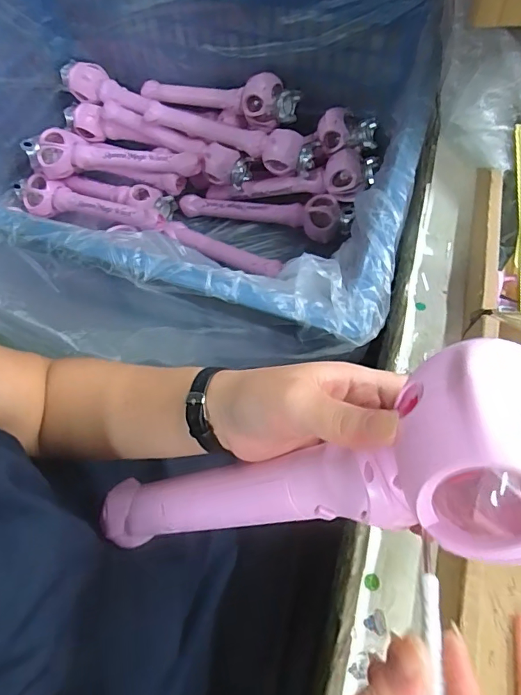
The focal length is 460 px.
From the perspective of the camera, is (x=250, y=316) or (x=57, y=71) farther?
(x=57, y=71)

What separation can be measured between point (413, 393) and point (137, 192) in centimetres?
83.0

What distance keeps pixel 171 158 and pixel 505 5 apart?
2.034 ft

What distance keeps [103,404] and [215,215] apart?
695mm

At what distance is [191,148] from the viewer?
0.904 meters

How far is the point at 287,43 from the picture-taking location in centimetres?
74.5

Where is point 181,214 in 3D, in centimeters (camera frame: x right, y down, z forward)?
(-17.2, -29.1, 94.4)

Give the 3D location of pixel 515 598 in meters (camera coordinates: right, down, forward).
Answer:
(0.179, 0.172, 0.362)

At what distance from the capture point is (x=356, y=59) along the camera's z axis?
0.766m

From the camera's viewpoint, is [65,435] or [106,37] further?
[106,37]

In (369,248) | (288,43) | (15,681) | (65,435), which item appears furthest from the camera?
(288,43)

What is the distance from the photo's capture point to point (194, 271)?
1.433 ft

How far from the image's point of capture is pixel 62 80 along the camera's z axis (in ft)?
3.004

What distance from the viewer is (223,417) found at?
27.7 cm

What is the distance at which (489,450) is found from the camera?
174mm

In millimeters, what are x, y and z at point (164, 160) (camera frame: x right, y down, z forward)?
(-193, -375, 857)

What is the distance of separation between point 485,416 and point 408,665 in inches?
3.73

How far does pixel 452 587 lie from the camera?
319mm

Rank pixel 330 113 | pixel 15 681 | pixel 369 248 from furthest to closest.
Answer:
pixel 330 113
pixel 369 248
pixel 15 681

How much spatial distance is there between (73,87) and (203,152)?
1.094ft

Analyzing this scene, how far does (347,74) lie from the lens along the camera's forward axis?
797mm

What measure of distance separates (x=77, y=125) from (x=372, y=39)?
2.094 feet

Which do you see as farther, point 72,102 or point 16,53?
point 72,102
